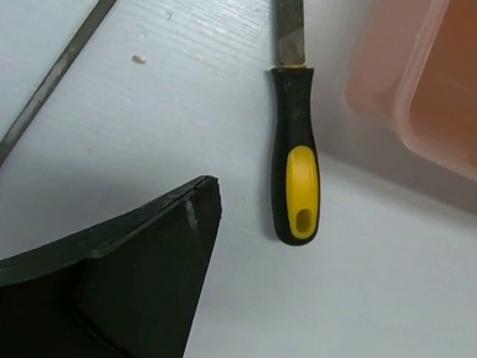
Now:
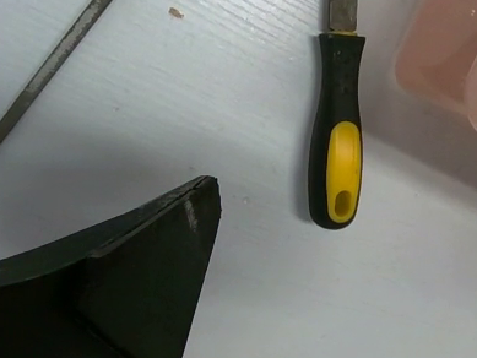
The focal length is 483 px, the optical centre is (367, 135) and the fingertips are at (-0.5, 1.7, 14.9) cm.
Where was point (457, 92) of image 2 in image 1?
[390, 112]
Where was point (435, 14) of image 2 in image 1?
[378, 42]
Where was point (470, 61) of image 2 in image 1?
[396, 86]
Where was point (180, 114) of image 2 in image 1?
[149, 151]
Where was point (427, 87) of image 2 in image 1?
[376, 110]
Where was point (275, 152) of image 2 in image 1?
[238, 178]
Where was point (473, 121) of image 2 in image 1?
[402, 137]
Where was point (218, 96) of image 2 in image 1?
[183, 131]
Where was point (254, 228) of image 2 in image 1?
[225, 249]
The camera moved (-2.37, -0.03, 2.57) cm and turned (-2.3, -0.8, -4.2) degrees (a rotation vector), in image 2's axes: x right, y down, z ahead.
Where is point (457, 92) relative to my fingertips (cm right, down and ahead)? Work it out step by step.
In image 1: (390, 112)
Lens distortion: small
Without the rotation = (390, 112) rotated by (2.3, 0.8, 4.2) degrees = (399, 95)
Shift in x = 399 - 457 = -58 px
Pixels from centre = 399 - 367 = 32 px
Depth = (focal length * move right - pixels from centre * move ahead) / shift = (483 * (-2.37) - 32 * 2.57) / (-58) = (-1144.71 - 82.24) / (-58) = -1226.95 / (-58) = 21.2 cm
Right of the camera = (x - centre x) * depth / focal length = (457 - 367) * 21.2 / 483 = 4.0 cm
Down from the camera = (y - centre y) * depth / focal length = (92 - 135) * 21.2 / 483 = -1.9 cm
Offset = (right, down, depth) - fingertips = (4.0, -1.9, 21.2) - (-0.5, 1.7, 14.9) = (4.5, -3.6, 6.3) cm
Between the fingers? no
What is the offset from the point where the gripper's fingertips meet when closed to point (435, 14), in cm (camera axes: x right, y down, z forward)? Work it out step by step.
In image 1: (378, 42)
Lens distortion: small
Without the rotation = (378, 42) rotated by (2.3, 0.8, 4.2) degrees = (392, 23)
Shift in x = 392 - 435 = -43 px
Pixels from centre = 392 - 367 = 25 px
Depth = (focal length * move right - pixels from centre * move ahead) / shift = (483 * (-2.37) - 25 * 2.57) / (-43) = (-1144.71 - 64.25) / (-43) = -1208.96 / (-43) = 28.1 cm
Right of the camera = (x - centre x) * depth / focal length = (435 - 367) * 28.1 / 483 = 4.0 cm
Down from the camera = (y - centre y) * depth / focal length = (14 - 135) * 28.1 / 483 = -7.0 cm
Offset = (right, down, depth) - fingertips = (4.0, -7.0, 28.1) - (-0.5, 1.7, 14.9) = (4.5, -8.7, 13.2) cm
Between the fingers? no
